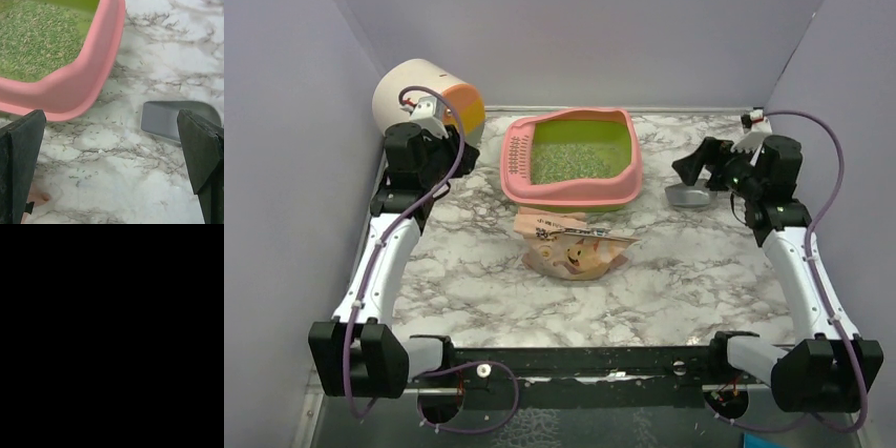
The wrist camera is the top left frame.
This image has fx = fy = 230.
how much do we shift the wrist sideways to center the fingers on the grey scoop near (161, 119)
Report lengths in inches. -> To be in line with the grey scoop near (161, 119), the fingertips should slide 3 inches to the right.
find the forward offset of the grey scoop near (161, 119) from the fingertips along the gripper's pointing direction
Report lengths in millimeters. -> For the fingertips to be even with the grey scoop near (161, 119), the arm must advance 132 millimeters.
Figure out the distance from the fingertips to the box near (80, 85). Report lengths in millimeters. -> From the end effector fingertips to the box near (80, 85) it is 178 millimeters.
